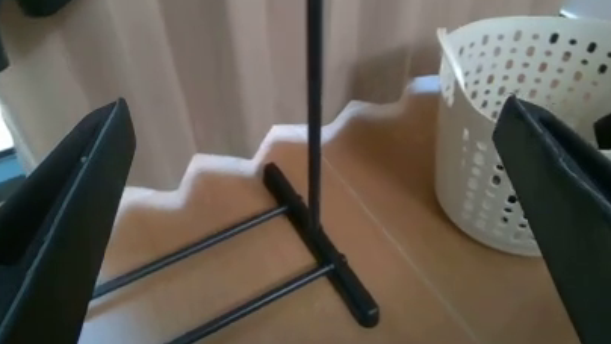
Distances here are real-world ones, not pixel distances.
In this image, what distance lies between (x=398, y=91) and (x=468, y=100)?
469mm

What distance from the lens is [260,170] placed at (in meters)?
1.164

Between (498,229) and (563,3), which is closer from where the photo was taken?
(498,229)

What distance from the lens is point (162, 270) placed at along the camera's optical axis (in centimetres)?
98.9

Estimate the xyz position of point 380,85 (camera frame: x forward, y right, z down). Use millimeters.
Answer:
(1216, 180, -213)

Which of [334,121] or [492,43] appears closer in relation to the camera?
[492,43]

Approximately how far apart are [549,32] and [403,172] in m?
0.420

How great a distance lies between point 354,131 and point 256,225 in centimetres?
37.5

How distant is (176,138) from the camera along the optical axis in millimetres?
1026

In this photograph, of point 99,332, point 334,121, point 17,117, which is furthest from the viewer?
point 334,121

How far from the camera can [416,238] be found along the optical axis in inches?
40.72

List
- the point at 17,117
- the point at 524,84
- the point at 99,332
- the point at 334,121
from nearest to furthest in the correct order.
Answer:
the point at 17,117 < the point at 99,332 < the point at 524,84 < the point at 334,121

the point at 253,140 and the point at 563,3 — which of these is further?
the point at 563,3

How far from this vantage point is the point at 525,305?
36.83 inches

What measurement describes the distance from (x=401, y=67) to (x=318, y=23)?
0.577 meters

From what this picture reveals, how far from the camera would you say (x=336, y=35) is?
3.425ft

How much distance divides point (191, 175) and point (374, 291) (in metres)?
0.498

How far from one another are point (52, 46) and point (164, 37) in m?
0.198

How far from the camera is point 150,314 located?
0.924 meters

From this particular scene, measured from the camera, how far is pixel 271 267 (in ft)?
3.245

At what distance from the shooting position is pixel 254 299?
0.931m

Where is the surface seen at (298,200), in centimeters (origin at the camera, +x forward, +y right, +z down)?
(106.0, -1.7, 5.9)

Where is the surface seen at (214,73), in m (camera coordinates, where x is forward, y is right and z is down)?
(0.966, -0.184, -0.196)
